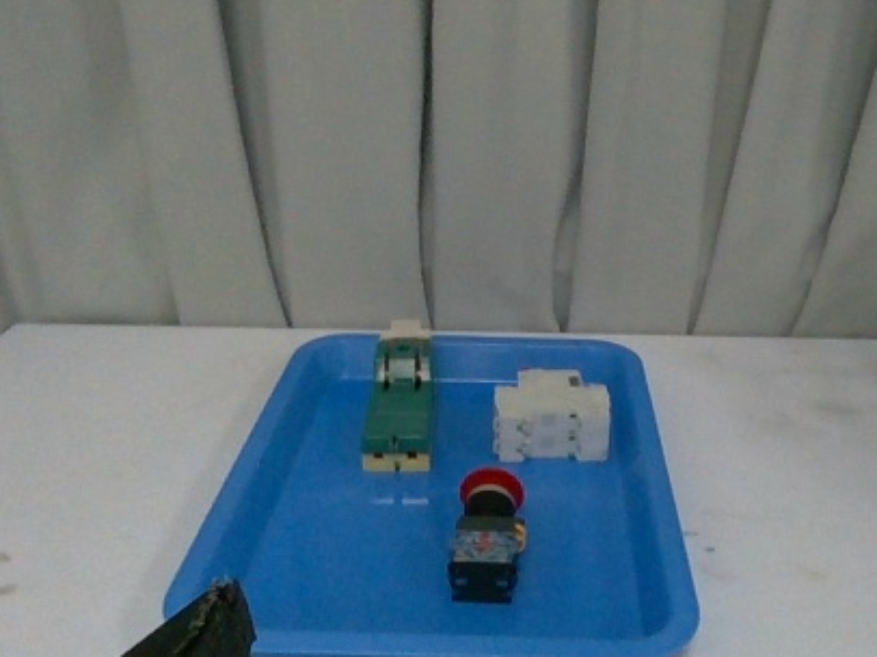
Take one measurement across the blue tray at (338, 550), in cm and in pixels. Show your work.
Actual size ≈ 26.1 cm
Edges: (222, 491), (673, 504)
Size in the image = √((673 - 222)² + (504 - 491)²) = 451 px
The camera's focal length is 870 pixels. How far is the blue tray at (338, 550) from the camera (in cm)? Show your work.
Depth = focal length × actual size / size in the image = 870 × 26.1 / 451 = 50.3 cm
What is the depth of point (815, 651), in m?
0.45
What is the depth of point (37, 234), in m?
0.70
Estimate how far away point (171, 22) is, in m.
0.60
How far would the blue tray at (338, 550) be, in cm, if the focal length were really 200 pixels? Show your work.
Depth = focal length × actual size / size in the image = 200 × 26.1 / 451 = 11.6 cm
